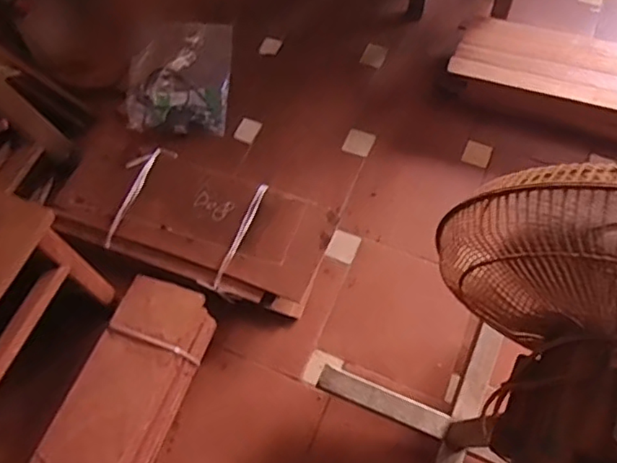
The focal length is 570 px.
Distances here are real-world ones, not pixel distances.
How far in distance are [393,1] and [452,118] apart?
1.495 feet

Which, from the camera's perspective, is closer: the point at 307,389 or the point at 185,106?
the point at 307,389

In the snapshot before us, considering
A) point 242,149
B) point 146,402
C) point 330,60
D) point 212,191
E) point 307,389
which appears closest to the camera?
point 146,402

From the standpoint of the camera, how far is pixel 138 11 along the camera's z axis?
76.26 inches

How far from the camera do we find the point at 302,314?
1.293 metres

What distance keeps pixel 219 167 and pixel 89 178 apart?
1.045 feet

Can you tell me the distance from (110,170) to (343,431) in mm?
827

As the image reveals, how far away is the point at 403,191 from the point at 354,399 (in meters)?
0.539

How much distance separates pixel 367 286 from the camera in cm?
133.5

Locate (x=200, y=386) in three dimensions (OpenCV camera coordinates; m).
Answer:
(-0.237, 0.340, 1.257)

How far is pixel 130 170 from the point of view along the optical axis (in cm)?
141.0

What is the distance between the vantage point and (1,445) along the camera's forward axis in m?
1.142

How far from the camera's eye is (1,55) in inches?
48.97

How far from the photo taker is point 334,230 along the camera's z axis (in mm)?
1333

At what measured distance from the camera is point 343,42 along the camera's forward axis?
5.618 ft

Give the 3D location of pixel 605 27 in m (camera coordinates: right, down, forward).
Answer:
(0.840, -0.578, 1.621)

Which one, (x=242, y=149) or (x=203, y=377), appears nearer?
(x=203, y=377)

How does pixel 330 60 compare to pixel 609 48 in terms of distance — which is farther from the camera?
pixel 330 60

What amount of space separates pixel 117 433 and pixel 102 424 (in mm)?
35

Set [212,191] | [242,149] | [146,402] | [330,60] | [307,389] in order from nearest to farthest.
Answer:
[146,402] < [307,389] < [212,191] < [242,149] < [330,60]

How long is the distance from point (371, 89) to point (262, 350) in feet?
2.581

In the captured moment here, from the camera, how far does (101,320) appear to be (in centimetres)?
126.2

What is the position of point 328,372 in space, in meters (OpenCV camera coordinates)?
(0.041, 0.287, 1.169)
